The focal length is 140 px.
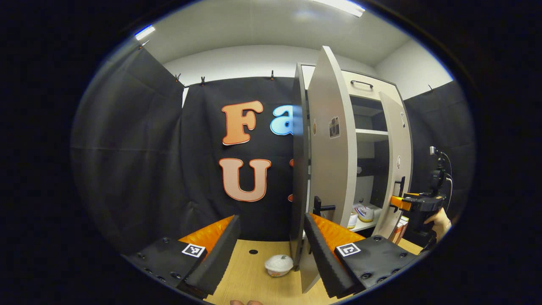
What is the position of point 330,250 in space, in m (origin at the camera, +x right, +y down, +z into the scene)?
(0.042, 0.078, 0.066)

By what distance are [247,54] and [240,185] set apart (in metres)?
1.45

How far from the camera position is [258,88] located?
2.809 ft

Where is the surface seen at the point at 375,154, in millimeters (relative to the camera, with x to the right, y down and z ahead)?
(651, 1, 661)

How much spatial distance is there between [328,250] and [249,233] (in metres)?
0.90

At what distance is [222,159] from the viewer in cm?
78.0

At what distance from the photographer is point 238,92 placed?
852 millimetres

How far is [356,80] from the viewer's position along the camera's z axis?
411mm

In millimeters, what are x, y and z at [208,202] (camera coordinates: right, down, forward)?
(-419, 364, 786)

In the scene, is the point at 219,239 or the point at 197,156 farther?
the point at 197,156

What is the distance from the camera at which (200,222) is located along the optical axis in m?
0.70

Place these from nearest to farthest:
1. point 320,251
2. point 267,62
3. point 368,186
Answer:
point 320,251 < point 368,186 < point 267,62

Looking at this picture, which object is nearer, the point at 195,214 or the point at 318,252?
the point at 318,252

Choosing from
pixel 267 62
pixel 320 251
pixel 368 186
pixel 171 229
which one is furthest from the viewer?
pixel 267 62

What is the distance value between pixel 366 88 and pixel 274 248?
107.8 centimetres

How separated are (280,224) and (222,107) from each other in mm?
963

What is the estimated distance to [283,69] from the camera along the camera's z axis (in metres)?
1.05

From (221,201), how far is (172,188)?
0.34 metres

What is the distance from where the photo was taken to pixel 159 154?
48.1 centimetres

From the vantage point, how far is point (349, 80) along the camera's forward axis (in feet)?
1.35

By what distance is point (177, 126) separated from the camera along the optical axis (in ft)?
2.12

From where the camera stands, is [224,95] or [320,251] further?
[224,95]

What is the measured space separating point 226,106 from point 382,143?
3.321 feet
